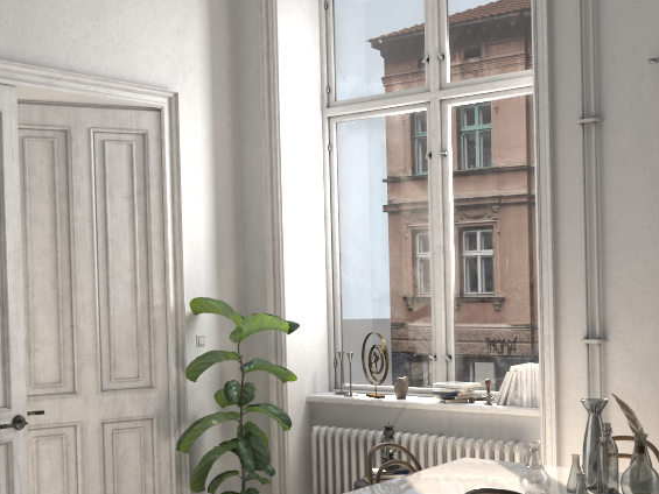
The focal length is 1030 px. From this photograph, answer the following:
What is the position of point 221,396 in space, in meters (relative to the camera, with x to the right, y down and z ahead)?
(-0.70, 0.96, 6.58)

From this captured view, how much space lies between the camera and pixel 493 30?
21.3 ft

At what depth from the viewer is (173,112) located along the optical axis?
6.51 meters

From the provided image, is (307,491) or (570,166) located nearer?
(570,166)

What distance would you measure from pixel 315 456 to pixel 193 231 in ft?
5.51

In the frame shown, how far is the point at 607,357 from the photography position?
5.50 metres

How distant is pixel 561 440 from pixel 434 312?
53.4 inches

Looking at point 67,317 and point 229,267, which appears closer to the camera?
point 67,317

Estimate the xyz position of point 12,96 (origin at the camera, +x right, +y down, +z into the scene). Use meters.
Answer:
(-1.72, -0.82, 5.59)

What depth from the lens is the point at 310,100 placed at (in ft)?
23.3

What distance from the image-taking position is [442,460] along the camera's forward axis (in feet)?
20.3

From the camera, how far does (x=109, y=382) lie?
6.24 m

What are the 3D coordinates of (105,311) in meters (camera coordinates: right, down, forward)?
(-1.37, 0.39, 6.25)

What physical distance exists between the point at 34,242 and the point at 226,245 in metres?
1.36

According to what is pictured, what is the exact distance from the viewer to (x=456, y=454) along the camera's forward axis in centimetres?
611

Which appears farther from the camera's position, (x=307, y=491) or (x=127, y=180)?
(x=307, y=491)

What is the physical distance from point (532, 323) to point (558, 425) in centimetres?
84

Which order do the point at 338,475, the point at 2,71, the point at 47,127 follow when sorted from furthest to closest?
the point at 338,475, the point at 47,127, the point at 2,71

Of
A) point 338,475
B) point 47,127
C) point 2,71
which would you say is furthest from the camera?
point 338,475

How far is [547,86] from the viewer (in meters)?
5.67

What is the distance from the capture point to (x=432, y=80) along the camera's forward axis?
669cm

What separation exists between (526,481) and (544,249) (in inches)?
66.9

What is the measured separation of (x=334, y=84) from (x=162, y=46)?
1.28m
